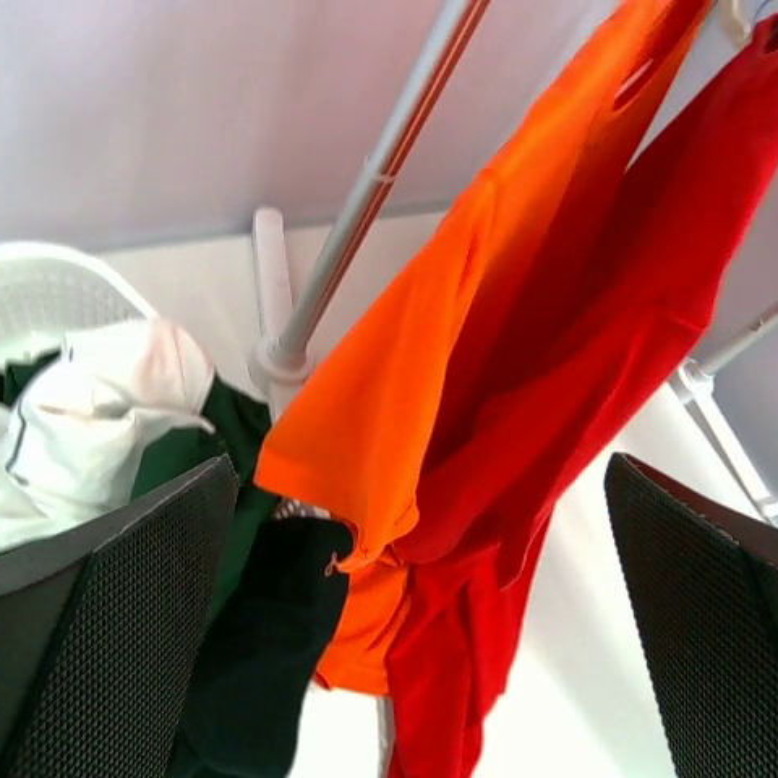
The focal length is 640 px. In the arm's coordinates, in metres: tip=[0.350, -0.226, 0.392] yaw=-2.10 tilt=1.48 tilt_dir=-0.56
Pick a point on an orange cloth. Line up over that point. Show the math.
Orange cloth: at (346, 449)
Going straight down, the gripper lands at: (263, 681)
Offset right in the image ≈ 0.009 m
Offset up in the image ≈ 0.079 m
Image right, in the arm's axes = (cos(yaw), sin(yaw)) = (cos(-2.10), sin(-2.10)) = (-0.505, -0.863)
Image up, in the arm's axes = (-sin(yaw), cos(yaw)) = (0.863, -0.505)
Move = offset right × image right + offset up × image up = 0.009 × (-0.505, -0.863) + 0.079 × (0.863, -0.505) = (0.064, -0.048) m
Goal = tip + move = (0.350, -0.226) + (0.064, -0.048) = (0.414, -0.274) m
Distance to move = √(0.064² + (-0.048)²) = 0.080 m
Lined up to begin with (within 0.02 m)? 0.080 ≥ 0.02, so no
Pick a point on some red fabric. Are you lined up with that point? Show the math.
Red fabric: at (631, 312)
Going straight down, the gripper lands at: (263, 681)
Offset right in the image ≈ 0.108 m
Offset up in the image ≈ 0.112 m
Image right, in the arm's axes = (cos(yaw), sin(yaw)) = (cos(-2.10), sin(-2.10)) = (-0.505, -0.863)
Image up, in the arm's axes = (-sin(yaw), cos(yaw)) = (0.863, -0.505)
Move = offset right × image right + offset up × image up = 0.108 × (-0.505, -0.863) + 0.112 × (0.863, -0.505) = (0.042, -0.150) m
Goal = tip + move = (0.350, -0.226) + (0.042, -0.150) = (0.392, -0.376) m
Distance to move = √(0.042² + (-0.150)²) = 0.156 m
Lined up (within 0.02 m)? 0.156 ≥ 0.02, so no
